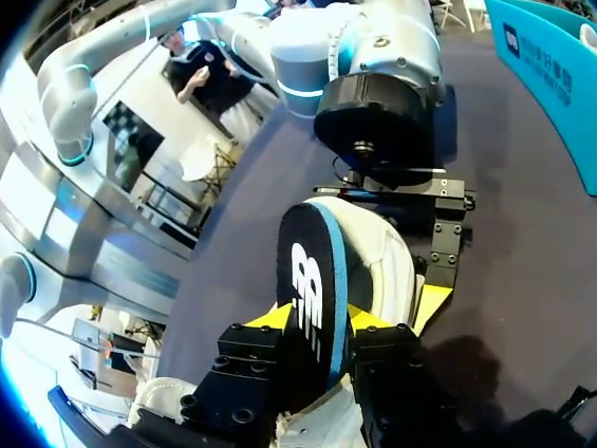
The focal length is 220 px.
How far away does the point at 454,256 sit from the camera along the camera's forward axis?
4.60 inches

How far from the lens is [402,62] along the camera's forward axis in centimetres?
13.1

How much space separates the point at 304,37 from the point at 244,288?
0.32m

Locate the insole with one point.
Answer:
[306, 281]

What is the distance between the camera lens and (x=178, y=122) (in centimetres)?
255.2

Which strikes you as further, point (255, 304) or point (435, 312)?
point (255, 304)

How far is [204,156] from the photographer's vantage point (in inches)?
87.85

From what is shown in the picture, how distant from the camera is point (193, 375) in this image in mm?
267

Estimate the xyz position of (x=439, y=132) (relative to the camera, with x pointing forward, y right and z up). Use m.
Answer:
(0.223, 0.175, 0.117)

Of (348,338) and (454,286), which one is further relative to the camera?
(454,286)

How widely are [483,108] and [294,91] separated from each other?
0.27m

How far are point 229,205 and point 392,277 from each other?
0.39 meters

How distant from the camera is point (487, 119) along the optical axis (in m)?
0.18

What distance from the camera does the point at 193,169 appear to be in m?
2.25

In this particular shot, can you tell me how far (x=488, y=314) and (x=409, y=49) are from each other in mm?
228

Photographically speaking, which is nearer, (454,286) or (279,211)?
(454,286)

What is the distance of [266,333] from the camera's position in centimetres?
8.6

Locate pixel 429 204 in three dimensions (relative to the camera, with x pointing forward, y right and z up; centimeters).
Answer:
(13.4, 9.0, 1.4)
